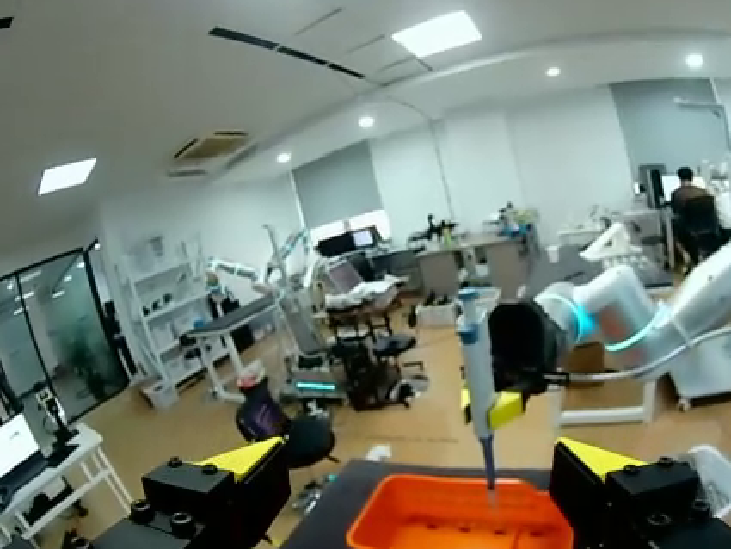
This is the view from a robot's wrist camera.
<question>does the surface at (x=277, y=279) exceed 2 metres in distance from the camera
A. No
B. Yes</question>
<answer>B</answer>
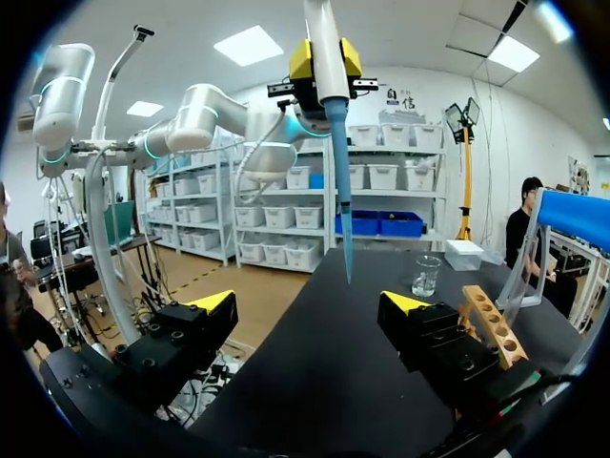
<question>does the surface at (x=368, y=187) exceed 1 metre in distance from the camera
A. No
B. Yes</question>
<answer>B</answer>
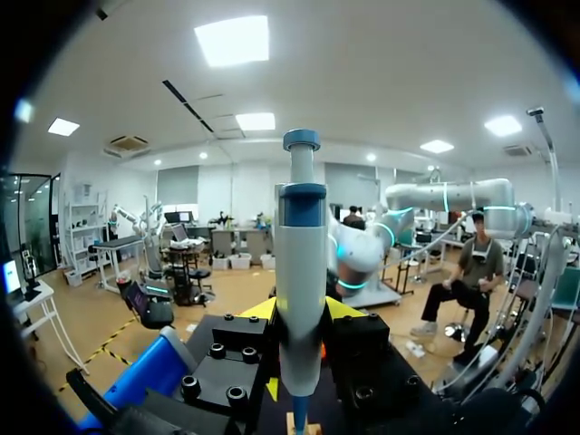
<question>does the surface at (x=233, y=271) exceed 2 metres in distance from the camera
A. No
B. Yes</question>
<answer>B</answer>
